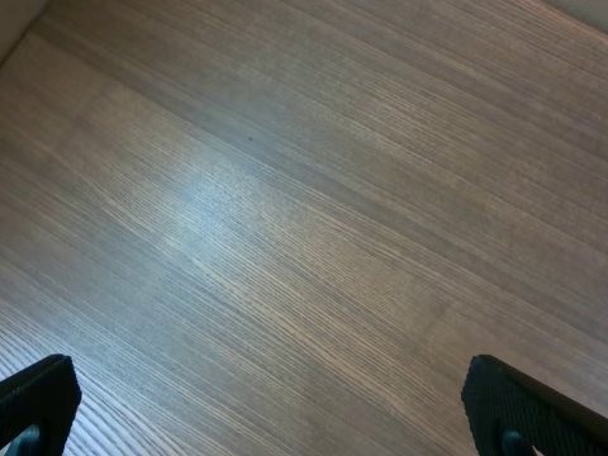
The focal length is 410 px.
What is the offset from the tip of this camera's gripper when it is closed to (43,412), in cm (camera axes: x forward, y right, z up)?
(-1.7, -4.4, -0.3)

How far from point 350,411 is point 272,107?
0.885 ft

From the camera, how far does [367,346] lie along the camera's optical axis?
1.123ft

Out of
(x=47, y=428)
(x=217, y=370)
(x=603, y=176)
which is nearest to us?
(x=47, y=428)

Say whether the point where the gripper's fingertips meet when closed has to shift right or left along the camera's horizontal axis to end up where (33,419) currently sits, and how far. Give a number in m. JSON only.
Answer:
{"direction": "left", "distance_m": 0.044}

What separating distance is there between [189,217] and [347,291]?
0.152m

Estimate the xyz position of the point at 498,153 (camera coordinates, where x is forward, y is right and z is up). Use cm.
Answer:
(36.9, 16.8, 6.5)

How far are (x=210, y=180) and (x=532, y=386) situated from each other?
1.051 feet

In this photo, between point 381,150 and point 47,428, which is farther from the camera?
point 381,150

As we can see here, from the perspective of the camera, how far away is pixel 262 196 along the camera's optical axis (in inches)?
14.24

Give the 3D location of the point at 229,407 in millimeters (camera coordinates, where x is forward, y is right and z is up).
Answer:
(333, -61, -147)

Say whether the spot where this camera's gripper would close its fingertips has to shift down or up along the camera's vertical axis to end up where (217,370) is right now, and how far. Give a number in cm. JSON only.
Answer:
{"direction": "down", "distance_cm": 8.5}

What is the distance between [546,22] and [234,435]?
456mm

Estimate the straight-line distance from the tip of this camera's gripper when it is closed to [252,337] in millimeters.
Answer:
256

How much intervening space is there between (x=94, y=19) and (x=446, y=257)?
40.1 centimetres

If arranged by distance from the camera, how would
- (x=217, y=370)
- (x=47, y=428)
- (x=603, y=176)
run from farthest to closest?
(x=603, y=176) > (x=217, y=370) > (x=47, y=428)

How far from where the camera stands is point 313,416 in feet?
1.092

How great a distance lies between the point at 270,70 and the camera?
381mm

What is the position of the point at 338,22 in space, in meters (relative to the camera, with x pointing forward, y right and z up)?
(0.390, 0.032, 0.194)

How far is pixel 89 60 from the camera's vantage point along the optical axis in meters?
0.382

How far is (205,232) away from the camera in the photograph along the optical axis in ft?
1.168

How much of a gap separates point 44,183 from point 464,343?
0.394 meters

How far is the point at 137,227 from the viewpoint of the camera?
35.6 cm

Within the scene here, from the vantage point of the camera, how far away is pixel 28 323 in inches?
13.45

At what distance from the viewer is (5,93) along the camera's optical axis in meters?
0.376

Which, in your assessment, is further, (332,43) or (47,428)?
(332,43)

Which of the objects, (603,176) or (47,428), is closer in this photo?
(47,428)
